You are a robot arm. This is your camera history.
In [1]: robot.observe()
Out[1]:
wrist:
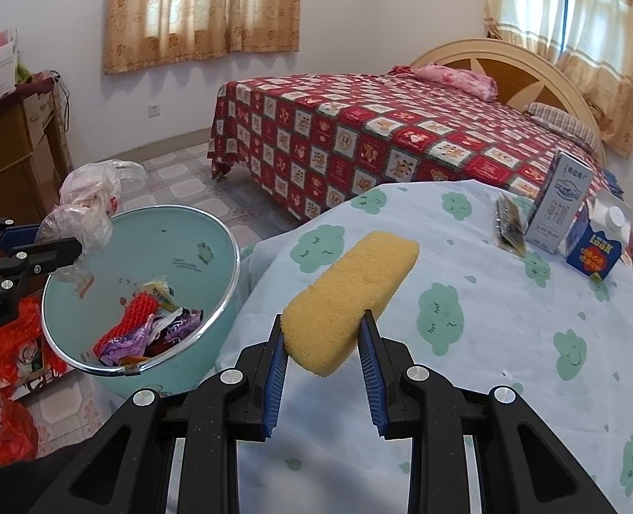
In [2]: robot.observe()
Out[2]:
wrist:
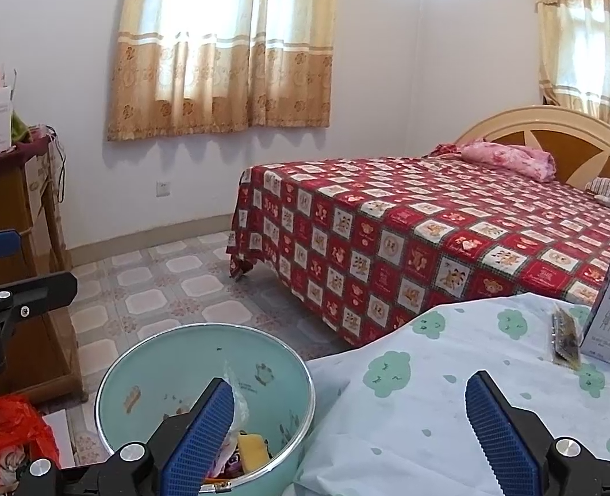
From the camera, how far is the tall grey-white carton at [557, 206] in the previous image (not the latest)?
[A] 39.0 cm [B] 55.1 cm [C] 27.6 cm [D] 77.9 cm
[C] 27.6 cm
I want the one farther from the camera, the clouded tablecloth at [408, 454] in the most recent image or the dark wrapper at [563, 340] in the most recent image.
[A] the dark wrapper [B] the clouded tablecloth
[A] the dark wrapper
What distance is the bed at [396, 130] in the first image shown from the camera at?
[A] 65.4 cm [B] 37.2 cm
[A] 65.4 cm
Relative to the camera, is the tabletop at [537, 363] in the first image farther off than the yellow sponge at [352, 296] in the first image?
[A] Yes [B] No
[A] Yes
